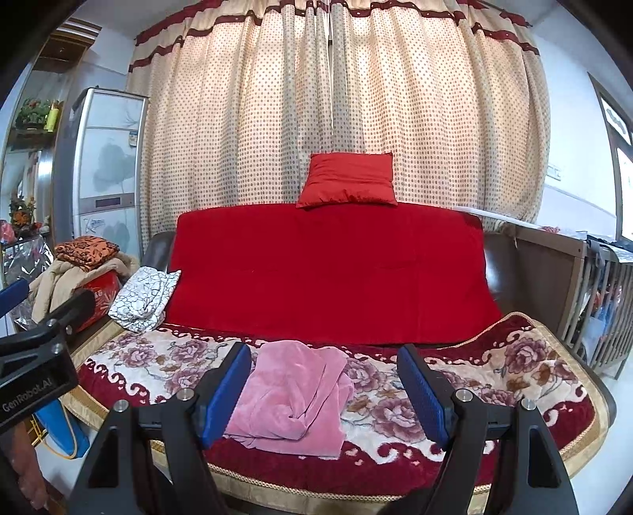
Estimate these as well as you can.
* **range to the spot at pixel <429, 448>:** 34.0 cm
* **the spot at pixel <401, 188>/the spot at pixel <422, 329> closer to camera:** The spot at pixel <422, 329>
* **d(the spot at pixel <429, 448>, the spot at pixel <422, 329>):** 44.6 cm
